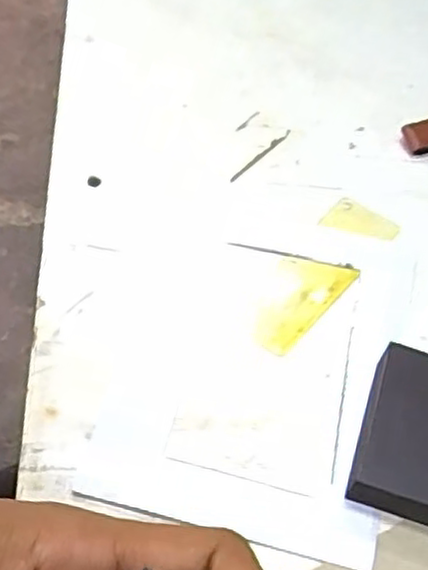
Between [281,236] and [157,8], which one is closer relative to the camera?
[281,236]

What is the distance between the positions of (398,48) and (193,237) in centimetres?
23.4

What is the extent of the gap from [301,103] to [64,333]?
0.234 metres

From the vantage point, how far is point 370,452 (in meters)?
0.311

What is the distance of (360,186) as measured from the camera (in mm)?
448

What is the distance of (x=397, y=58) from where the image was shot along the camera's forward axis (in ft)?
1.753

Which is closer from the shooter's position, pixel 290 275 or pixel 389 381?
pixel 389 381

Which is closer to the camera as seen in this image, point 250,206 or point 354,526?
point 354,526

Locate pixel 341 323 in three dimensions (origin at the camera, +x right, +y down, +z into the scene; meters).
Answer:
(0.068, 0.021, 0.384)

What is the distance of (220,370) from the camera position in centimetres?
36.4

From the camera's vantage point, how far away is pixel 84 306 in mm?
385

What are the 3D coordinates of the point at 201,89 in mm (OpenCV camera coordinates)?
(-8, -130, 509)

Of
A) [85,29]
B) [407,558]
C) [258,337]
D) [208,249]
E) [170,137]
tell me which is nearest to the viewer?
[407,558]

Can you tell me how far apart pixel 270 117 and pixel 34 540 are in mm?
379

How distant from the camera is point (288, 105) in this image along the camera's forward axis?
0.498m

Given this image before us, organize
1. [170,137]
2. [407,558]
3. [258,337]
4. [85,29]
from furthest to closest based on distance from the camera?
[85,29]
[170,137]
[258,337]
[407,558]

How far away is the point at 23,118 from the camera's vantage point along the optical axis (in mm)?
1539

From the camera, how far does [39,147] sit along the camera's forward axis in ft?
4.885

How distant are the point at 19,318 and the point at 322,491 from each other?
981 mm

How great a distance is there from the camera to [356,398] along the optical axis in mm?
354

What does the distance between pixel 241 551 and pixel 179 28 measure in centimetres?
46.5

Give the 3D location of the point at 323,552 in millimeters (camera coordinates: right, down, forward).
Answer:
(48, 118, 302)

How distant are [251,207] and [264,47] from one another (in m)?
0.164
